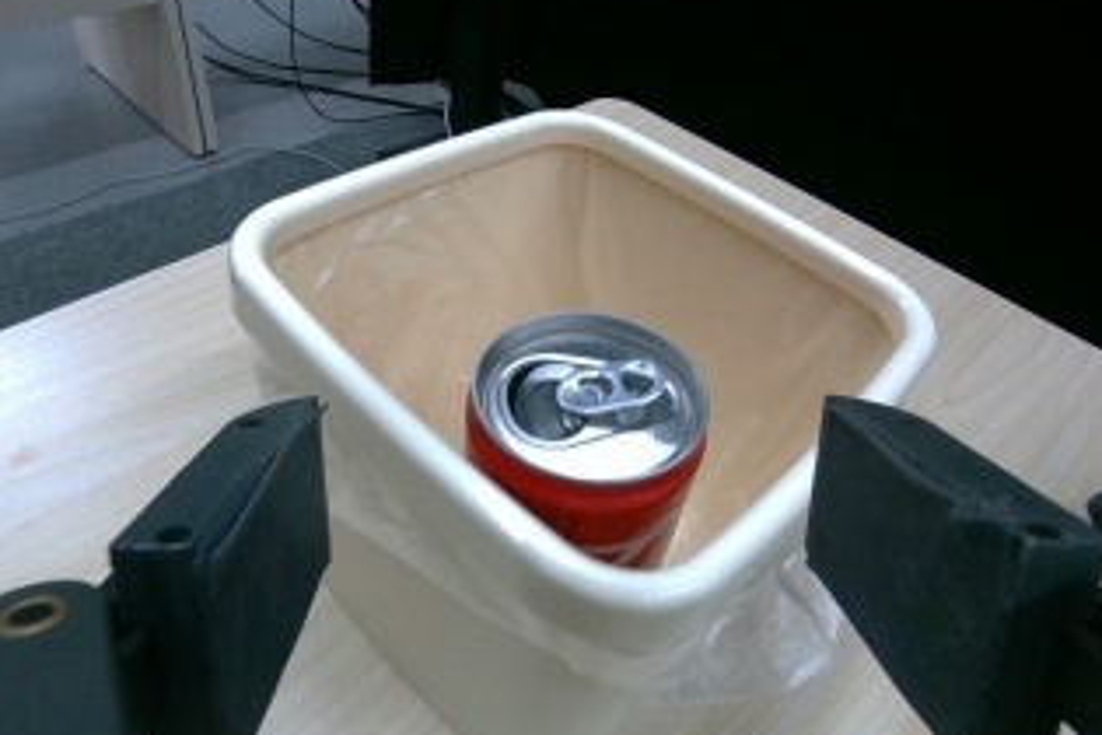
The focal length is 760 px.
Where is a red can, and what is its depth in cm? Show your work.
Position in the image: (585, 435)
Opposite edges: (474, 385), (695, 472)
Size in pixels = √((695 - 474)² + (472 - 385)²) = 238 px
True size ≈ 5.2 cm
Distance = focal length · true size / size in pixels = 760 · 5.2 / 238 = 16.6 cm
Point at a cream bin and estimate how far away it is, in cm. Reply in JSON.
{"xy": [302, 232], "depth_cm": 21.9}
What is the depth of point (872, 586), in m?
0.086
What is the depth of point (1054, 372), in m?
0.440
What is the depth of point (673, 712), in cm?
28.2
